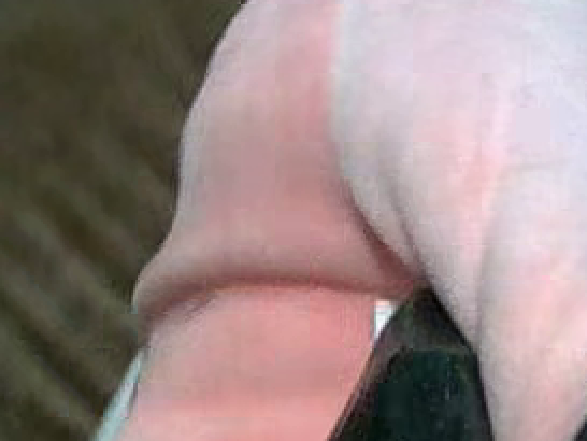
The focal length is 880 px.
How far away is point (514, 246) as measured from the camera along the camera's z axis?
0.080 metres

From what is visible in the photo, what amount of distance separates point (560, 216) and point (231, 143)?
2.77 inches

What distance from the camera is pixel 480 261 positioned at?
3.19 inches

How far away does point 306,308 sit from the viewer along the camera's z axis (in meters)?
0.121

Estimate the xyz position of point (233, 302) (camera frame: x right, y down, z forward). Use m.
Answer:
(-0.009, 0.012, 0.133)

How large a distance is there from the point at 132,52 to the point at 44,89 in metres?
0.054

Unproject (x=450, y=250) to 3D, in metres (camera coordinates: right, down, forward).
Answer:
(0.015, 0.003, 0.086)

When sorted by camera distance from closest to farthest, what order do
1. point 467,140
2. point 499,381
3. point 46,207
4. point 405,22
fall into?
point 499,381 < point 467,140 < point 405,22 < point 46,207

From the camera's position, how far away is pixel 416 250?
0.096 meters

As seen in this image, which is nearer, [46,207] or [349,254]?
[349,254]

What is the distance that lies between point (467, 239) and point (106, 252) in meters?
0.425

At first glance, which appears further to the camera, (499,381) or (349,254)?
(349,254)

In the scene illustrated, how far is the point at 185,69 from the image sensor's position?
53.5 cm

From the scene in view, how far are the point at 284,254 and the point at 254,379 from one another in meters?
0.018

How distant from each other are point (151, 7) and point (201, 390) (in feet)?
1.469

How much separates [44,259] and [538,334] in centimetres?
43.4

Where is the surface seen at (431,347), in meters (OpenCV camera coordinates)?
(0.012, 0.011, 0.073)

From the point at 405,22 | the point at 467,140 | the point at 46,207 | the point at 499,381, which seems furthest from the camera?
the point at 46,207

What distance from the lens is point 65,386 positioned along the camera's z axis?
46.5 centimetres

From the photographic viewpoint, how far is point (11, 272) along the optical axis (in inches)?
18.48

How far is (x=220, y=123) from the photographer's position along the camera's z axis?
0.480 ft

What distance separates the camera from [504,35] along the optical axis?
121 mm
